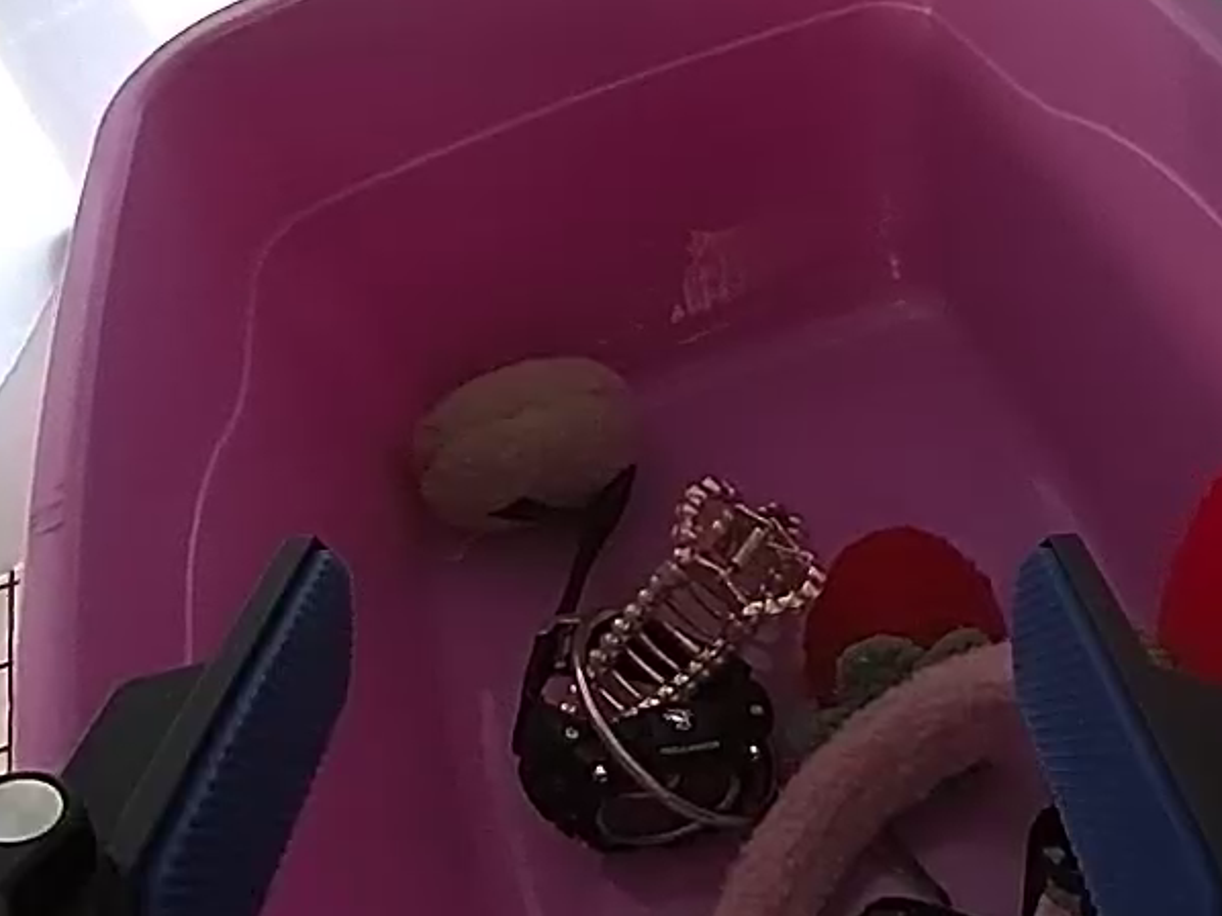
So that the arms' paths don't cross, which object should the right-hand arm in the image handle, the beige pompom at (x=524, y=432) or the fuzzy pink headband at (x=779, y=882)?
the fuzzy pink headband
Of the two ends of the x-interval covering the beige pompom at (x=524, y=432) and the fuzzy pink headband at (x=779, y=882), which, left or right, is set by the beige pompom at (x=524, y=432)?
left
Suppose the picture is drawn on a screen starting at its top row. Which shows up first, the beige pompom at (x=524, y=432) or the fuzzy pink headband at (x=779, y=882)?
the beige pompom
